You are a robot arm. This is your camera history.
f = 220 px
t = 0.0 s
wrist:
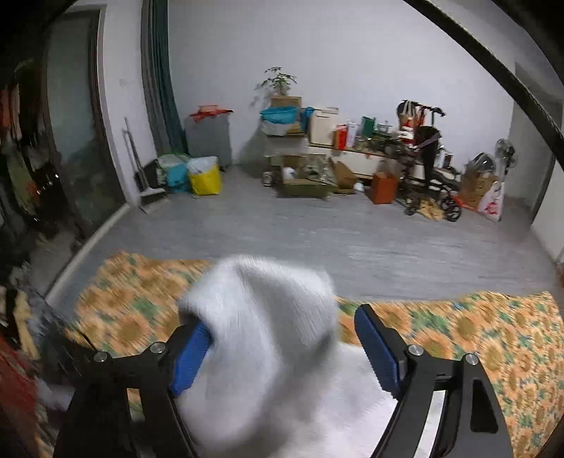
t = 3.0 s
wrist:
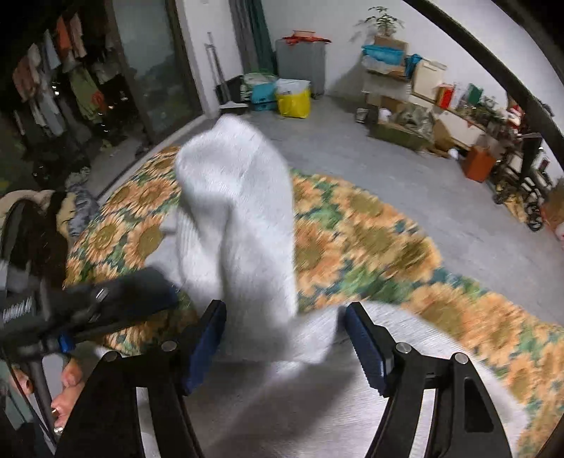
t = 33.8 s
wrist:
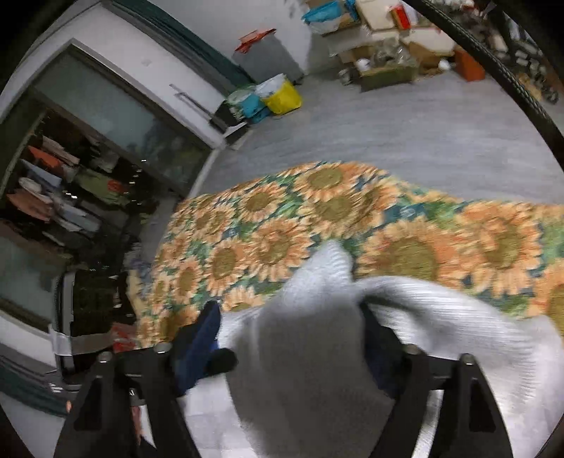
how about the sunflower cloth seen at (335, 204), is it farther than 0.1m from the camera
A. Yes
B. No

A

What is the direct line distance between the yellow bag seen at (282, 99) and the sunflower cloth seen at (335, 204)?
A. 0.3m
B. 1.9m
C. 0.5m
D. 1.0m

B

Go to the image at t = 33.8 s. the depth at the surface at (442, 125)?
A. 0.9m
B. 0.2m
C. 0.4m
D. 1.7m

A

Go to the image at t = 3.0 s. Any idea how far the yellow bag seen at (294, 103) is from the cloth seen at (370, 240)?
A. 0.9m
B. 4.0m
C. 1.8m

C

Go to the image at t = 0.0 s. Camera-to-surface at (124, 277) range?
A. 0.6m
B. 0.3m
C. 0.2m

B

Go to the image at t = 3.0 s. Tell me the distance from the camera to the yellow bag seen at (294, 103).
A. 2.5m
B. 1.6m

B

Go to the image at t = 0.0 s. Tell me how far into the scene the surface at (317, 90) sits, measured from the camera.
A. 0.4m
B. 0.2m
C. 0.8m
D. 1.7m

D

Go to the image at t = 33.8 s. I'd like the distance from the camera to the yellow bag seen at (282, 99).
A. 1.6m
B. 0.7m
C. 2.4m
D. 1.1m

A

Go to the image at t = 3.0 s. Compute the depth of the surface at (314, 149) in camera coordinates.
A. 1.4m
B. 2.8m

A

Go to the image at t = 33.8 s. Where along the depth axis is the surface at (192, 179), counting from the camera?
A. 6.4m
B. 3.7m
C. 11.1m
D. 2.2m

D

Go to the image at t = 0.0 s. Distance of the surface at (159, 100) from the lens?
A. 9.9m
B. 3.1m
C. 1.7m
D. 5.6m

C

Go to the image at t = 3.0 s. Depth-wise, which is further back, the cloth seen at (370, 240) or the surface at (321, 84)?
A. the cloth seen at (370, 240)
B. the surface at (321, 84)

B

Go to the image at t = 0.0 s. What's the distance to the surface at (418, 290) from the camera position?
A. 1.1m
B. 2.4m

A

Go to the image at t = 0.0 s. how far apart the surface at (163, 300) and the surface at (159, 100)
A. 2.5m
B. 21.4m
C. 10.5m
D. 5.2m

A

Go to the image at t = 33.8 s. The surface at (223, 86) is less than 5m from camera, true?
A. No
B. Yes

B

